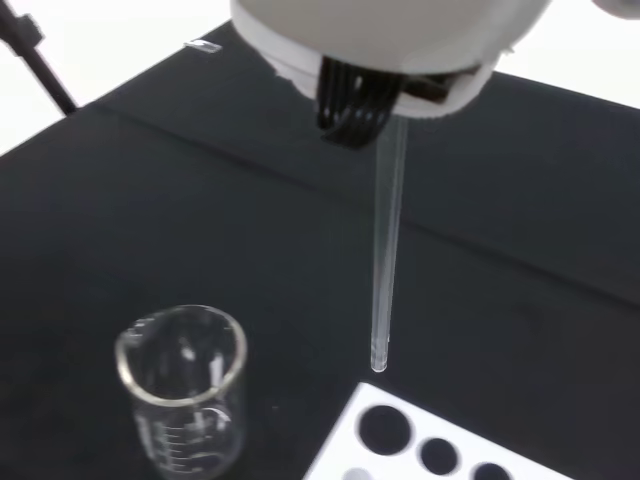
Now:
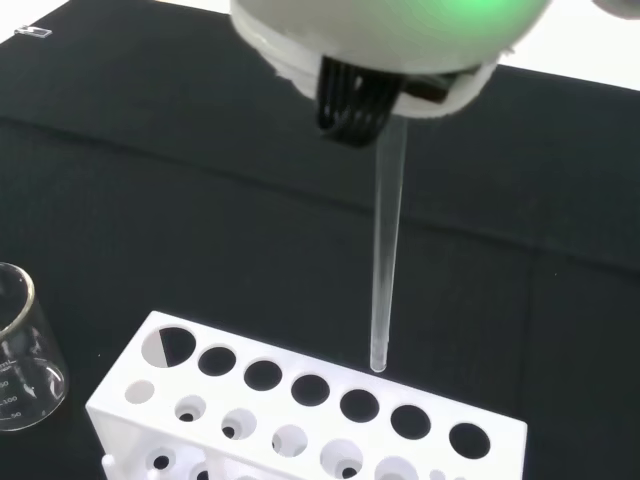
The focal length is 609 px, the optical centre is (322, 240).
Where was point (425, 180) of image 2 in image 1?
[618, 252]
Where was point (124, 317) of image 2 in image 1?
[299, 368]
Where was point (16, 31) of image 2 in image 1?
[186, 44]
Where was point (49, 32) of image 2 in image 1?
[218, 47]
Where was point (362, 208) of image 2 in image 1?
[549, 276]
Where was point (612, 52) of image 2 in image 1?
out of view
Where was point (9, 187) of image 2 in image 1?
[182, 208]
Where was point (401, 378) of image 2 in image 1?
out of view
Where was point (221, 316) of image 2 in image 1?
[400, 383]
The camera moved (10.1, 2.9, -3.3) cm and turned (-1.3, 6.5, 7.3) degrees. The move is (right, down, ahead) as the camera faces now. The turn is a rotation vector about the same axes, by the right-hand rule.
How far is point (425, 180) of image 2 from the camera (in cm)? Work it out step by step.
In image 1: (618, 252)
Lens distortion: small
With the camera's turn undone = (618, 252) rotated by (1.3, -6.5, -7.3) degrees = (535, 206)
Shift in x = 535 − 425 = 110 px
Pixels from centre = 535 − 322 = 213 px
Depth = (focal length × move right − pixels from centre × move ahead) / shift = (609 × 10.1 − 213 × (-3.3)) / 110 = (6150.9 − (-702.9)) / 110 = 6853.8 / 110 = 62.3 cm
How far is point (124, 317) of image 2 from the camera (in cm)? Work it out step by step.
In image 1: (299, 368)
Lens distortion: small
With the camera's turn undone = (299, 368) rotated by (1.3, -6.5, -7.3) degrees = (245, 361)
Shift in x = 245 − 124 = 121 px
Pixels from centre = 245 − 322 = -77 px
Depth = (focal length × move right − pixels from centre × move ahead) / shift = (609 × 10.1 − (-77) × (-3.3)) / 121 = (6150.9 − 254.1) / 121 = 5896.8 / 121 = 48.7 cm
